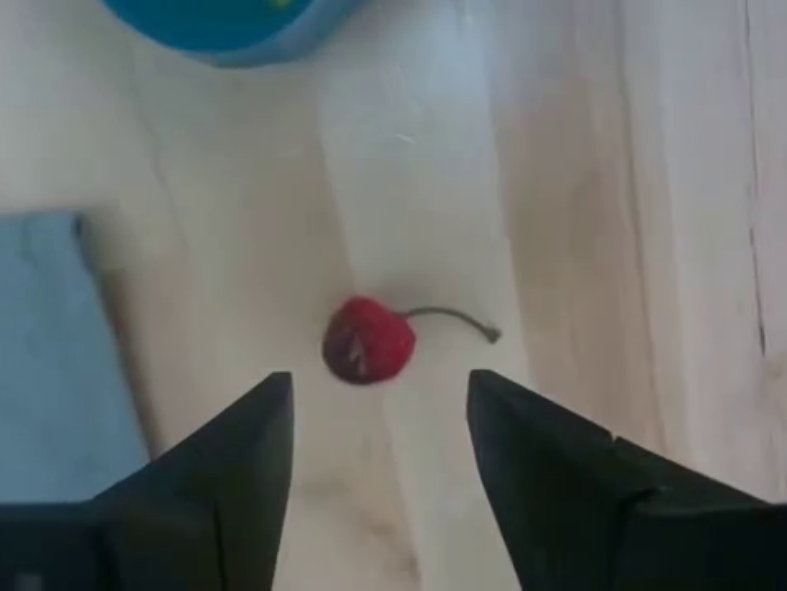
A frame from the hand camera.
Q: In this wrist-cam shot, is the thin stem on the left or the right side of the fingers?
A: right
Q: In gripper-forward terms, how far away is the thin stem from the tips? No need to be exact. Write numbers in words.
A: five centimetres
